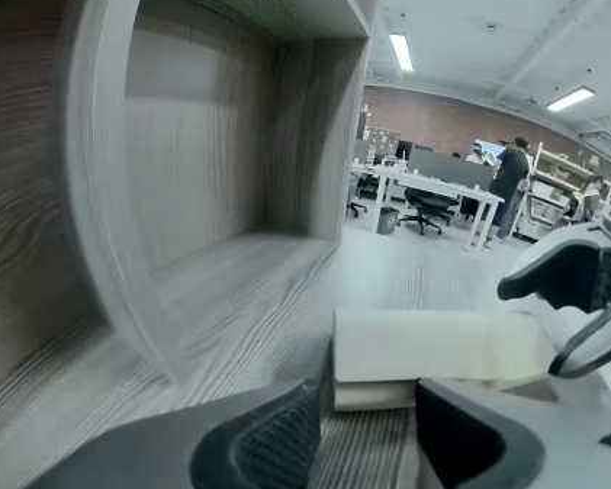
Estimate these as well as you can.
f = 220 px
measured distance the point at 346,187 to the point at 360,81 (cm): 13.6
sensor-to-point at 346,187 distance (cm): 29.2
depth at the point at 275,145 (cm): 31.6
